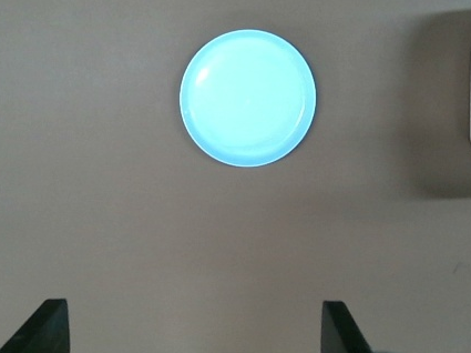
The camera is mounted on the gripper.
breadth of the blue plate - 18 centimeters
depth to the blue plate - 60 centimeters
